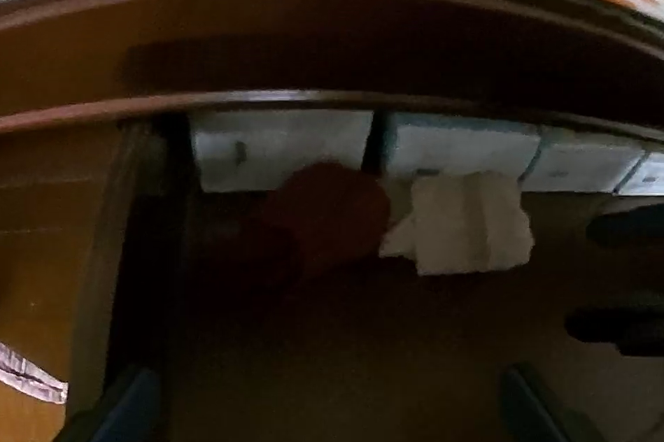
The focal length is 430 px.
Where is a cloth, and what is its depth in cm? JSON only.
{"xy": [469, 222], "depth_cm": 20.6}
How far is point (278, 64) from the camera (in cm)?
12.3
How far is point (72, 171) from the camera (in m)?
0.198
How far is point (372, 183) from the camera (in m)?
0.217
